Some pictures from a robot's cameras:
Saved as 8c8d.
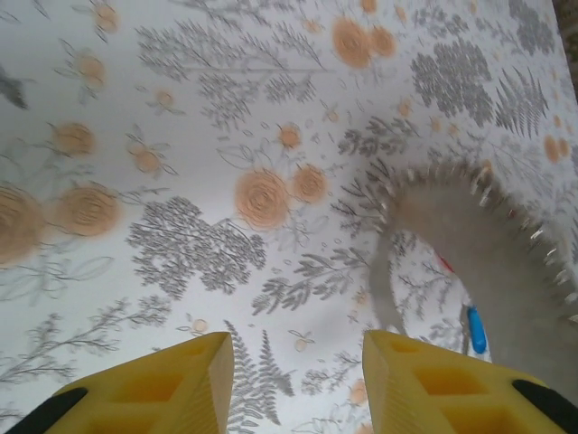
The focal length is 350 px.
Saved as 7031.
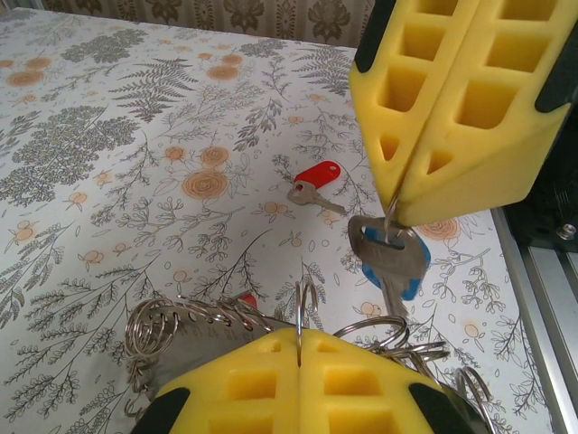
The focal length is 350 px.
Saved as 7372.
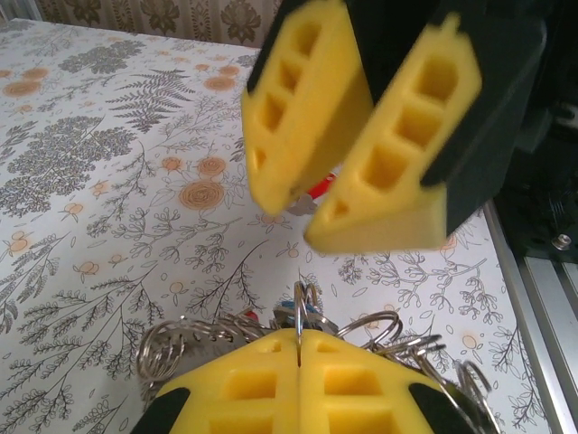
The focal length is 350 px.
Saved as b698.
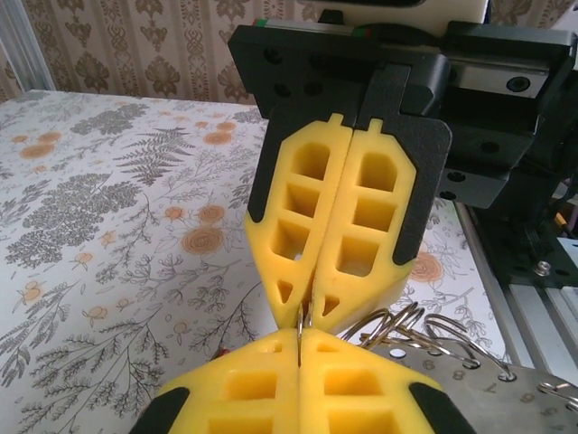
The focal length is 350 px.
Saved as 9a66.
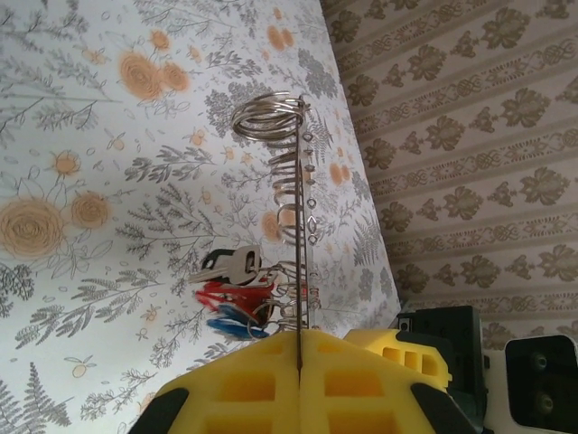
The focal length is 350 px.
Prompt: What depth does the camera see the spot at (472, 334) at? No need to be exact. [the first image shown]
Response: 13 inches

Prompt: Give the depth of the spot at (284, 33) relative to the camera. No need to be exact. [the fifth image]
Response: 23 inches

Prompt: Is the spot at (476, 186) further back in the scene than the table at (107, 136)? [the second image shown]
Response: No

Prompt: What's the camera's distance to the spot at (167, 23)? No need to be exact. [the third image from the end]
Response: 24 inches

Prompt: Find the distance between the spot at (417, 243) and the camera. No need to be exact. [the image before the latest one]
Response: 4 inches

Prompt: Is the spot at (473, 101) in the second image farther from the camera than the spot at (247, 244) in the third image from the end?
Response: No

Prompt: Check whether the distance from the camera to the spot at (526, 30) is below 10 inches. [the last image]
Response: No

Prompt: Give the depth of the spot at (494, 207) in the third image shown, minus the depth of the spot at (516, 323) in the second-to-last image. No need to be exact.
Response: 2 inches

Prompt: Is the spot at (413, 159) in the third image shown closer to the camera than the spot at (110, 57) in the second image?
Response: Yes

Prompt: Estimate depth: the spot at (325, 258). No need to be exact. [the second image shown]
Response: 11 inches

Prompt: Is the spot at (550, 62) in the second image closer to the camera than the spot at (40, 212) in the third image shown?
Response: Yes

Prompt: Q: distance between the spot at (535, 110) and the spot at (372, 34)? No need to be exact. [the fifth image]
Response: 14 inches

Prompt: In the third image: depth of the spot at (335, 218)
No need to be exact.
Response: 4 inches

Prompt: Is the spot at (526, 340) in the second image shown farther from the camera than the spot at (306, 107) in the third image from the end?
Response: Yes

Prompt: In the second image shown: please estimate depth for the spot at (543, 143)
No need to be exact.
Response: 3 inches

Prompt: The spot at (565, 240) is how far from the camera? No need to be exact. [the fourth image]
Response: 14 inches

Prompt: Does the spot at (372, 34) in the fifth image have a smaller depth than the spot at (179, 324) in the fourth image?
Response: No

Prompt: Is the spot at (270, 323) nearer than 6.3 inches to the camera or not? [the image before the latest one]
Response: No

